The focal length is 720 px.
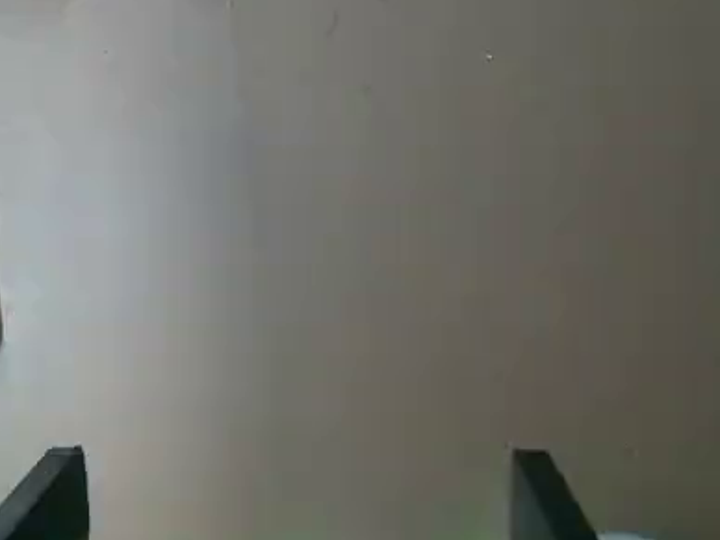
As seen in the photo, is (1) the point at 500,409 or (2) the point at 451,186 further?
(1) the point at 500,409

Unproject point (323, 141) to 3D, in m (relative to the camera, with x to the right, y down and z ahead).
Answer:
(-0.031, -0.109, 0.603)

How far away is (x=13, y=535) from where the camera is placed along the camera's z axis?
113mm

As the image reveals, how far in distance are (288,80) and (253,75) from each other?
0.030 metres

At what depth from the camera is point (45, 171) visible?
2.000 feet

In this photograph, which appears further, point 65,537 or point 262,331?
point 262,331

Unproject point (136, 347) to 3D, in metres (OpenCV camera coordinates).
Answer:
(-0.203, 0.070, 0.655)

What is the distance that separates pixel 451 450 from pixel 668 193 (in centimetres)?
30.1

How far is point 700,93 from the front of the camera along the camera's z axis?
593 mm

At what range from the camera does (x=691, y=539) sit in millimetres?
711

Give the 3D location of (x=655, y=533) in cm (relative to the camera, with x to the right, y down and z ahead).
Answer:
(28.1, 24.9, 71.0)

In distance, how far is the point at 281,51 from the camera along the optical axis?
22.92 inches

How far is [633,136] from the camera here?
0.603m

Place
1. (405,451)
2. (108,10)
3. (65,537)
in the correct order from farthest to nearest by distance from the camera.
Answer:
(405,451)
(108,10)
(65,537)

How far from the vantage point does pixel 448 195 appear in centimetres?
61.7

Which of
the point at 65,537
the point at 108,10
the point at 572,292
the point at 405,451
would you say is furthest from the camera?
the point at 405,451

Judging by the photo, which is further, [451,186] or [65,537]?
[451,186]

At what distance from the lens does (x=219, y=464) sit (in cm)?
68.8

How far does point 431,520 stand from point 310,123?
0.391 m

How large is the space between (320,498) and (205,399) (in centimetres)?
14.5

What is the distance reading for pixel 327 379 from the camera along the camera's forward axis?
66.4 centimetres

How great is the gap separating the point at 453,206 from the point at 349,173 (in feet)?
0.308

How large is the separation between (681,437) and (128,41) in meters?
0.606
